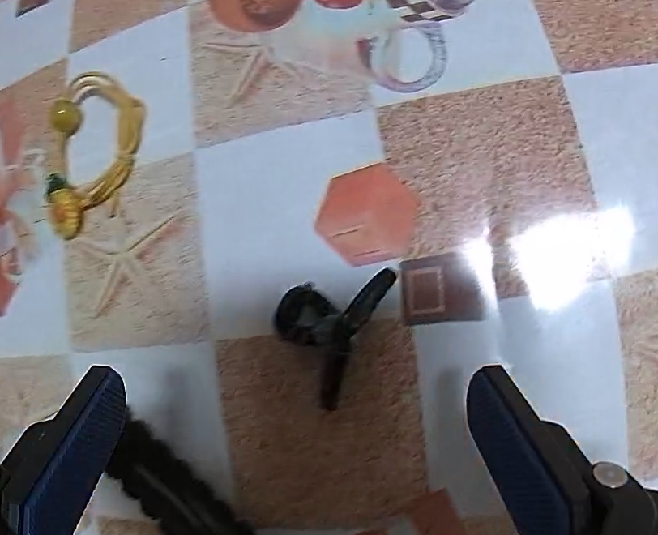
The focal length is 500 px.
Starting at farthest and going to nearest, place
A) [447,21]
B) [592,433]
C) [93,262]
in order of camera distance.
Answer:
1. [93,262]
2. [447,21]
3. [592,433]

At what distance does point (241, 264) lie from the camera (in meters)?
0.16

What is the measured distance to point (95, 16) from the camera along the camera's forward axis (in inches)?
7.53

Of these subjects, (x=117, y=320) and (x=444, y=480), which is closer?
(x=444, y=480)

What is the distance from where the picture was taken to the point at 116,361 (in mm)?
170

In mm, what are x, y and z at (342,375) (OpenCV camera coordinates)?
(4, 33, 149)

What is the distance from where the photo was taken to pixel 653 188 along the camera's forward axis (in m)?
0.13

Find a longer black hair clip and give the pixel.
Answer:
(190, 510)

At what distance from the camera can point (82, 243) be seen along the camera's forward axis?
178 mm

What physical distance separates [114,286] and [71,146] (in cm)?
6.6

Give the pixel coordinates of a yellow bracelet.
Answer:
(96, 154)

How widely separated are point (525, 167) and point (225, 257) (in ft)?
0.33

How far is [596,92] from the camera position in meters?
0.14

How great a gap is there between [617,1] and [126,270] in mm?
207

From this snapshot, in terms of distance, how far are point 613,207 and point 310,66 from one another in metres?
0.11

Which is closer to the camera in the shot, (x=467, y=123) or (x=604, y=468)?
(x=604, y=468)

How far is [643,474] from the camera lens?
126 mm

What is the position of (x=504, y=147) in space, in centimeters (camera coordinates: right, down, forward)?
(5.5, -3.7, 14.7)

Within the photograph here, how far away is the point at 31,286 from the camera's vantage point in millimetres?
183
